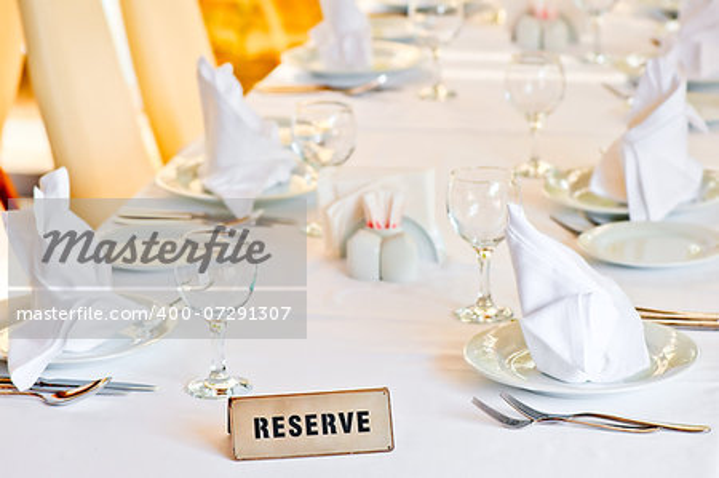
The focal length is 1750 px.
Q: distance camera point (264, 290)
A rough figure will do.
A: Roughly 1.9 m.
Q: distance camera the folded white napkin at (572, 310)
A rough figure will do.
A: Roughly 1.6 m.
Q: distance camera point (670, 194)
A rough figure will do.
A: Roughly 2.1 m.
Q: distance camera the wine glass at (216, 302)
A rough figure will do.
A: Roughly 1.6 m.
